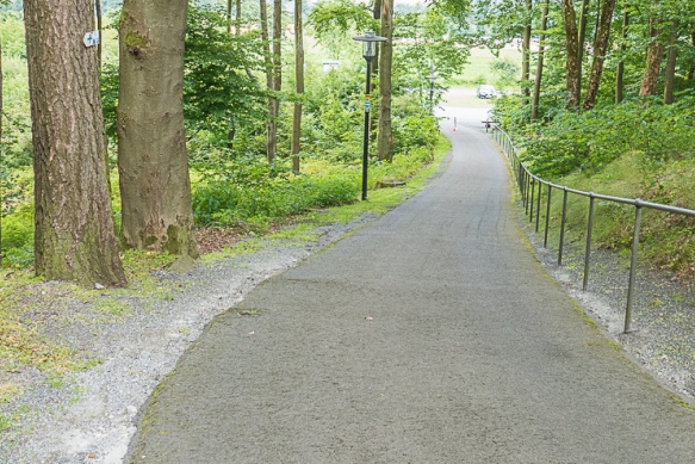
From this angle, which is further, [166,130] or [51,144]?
[166,130]

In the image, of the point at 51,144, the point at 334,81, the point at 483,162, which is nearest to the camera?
the point at 51,144

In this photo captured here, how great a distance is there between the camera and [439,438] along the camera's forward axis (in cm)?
328

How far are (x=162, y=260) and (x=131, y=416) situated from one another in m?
3.61

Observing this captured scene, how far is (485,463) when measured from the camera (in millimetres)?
3025

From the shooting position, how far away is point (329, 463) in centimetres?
306

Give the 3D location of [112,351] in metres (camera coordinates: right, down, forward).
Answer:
(-1.58, 0.79, 4.54)

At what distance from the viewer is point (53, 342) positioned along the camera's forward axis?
14.9 feet

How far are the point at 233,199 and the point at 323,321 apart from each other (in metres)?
7.35

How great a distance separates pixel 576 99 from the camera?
17.4 metres

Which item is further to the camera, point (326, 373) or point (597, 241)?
point (597, 241)

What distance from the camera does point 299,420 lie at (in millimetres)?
3492

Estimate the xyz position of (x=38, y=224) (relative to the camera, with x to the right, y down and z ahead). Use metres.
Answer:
(-2.76, -0.10, 5.92)

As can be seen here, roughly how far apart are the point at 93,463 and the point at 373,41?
13574mm

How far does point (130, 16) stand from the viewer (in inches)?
265

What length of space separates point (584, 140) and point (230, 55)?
8.87 m

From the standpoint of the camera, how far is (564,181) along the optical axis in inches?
586

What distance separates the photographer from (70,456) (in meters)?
3.22

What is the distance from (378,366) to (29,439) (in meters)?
1.99

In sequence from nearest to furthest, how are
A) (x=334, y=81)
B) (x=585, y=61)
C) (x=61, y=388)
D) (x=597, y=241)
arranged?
(x=61, y=388) → (x=597, y=241) → (x=585, y=61) → (x=334, y=81)

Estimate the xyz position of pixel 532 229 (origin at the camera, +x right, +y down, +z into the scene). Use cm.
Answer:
(404, -7, 1305)

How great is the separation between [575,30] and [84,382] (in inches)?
640

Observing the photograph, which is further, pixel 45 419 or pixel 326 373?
pixel 326 373
